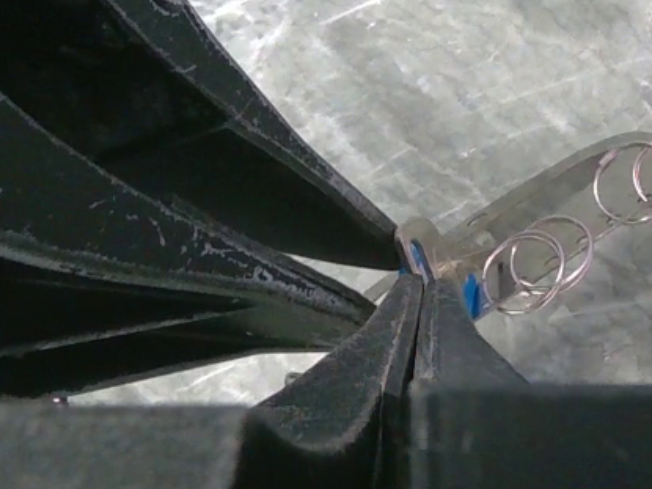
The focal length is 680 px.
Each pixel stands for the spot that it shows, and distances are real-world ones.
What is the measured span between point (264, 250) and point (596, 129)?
159 millimetres

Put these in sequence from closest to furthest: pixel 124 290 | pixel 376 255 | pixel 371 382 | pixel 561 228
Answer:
pixel 371 382 < pixel 124 290 < pixel 376 255 < pixel 561 228

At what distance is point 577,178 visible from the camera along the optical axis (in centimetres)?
22.7

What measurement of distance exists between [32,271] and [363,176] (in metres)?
0.166

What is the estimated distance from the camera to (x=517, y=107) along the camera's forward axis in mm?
252

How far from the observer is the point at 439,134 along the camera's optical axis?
0.871 ft

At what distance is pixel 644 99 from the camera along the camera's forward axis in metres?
0.229

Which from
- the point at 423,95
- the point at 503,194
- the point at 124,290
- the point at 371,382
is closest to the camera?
the point at 371,382

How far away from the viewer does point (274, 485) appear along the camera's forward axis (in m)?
0.041

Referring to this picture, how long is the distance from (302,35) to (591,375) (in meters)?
0.190

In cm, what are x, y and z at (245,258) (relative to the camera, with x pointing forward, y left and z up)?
(12.4, 1.3, -0.2)

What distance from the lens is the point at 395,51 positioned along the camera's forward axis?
28.2cm

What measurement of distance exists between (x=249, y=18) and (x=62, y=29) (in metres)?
0.220

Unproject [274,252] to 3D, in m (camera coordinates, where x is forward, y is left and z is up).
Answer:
(0.130, 0.009, -0.001)

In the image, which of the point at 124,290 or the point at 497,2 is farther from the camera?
the point at 497,2

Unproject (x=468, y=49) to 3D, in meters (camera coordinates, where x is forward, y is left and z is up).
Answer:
(0.267, -0.057, 0.079)

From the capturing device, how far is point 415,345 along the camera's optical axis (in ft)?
0.336

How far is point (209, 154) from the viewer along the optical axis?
0.137 metres

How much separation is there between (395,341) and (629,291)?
0.490 ft

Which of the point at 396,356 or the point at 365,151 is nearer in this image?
the point at 396,356

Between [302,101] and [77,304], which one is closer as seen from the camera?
[77,304]

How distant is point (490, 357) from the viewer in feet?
0.311

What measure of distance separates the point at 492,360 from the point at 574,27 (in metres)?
0.196
